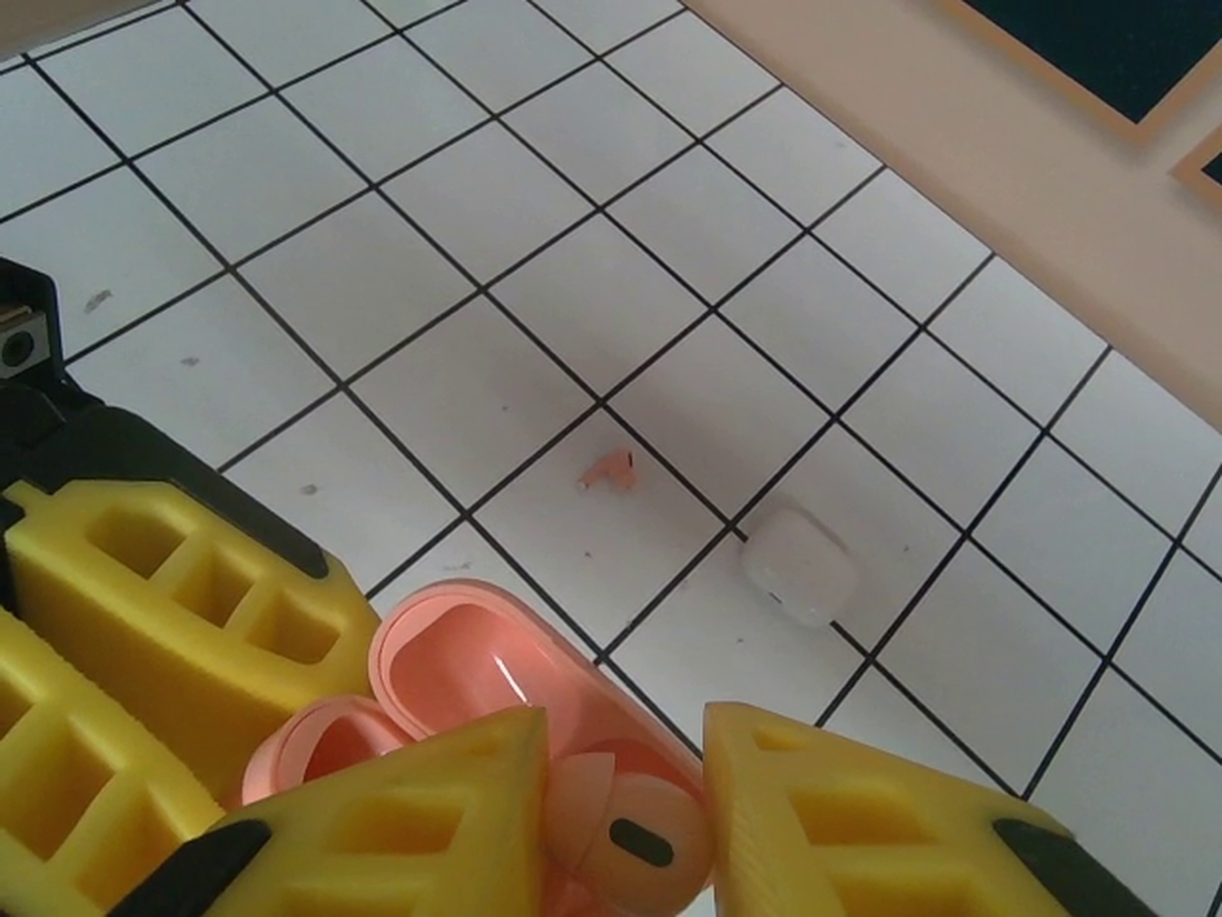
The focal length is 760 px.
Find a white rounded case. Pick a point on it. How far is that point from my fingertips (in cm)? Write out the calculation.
Where the fingertips would meet: at (627, 744), depth ≈ 9.3 cm
White rounded case: at (802, 564), depth ≈ 38.5 cm
Ahead = object depth − fingertip depth = 38.5 − 9.3 = 29.2 cm
Right of the fingertips ≈ 9.6 cm
Down from the fingertips ≈ 1.6 cm
Total distance = √(ahead² + right² + down²) = √(29.2² + 9.6² + 1.6²) = 30.8 cm
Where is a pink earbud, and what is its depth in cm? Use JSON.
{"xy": [631, 837], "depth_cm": 8.2}
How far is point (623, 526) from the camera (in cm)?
40.0
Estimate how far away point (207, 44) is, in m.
0.489
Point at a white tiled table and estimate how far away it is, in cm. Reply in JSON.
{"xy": [478, 230], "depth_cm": 46.3}
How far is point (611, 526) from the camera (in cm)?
39.9
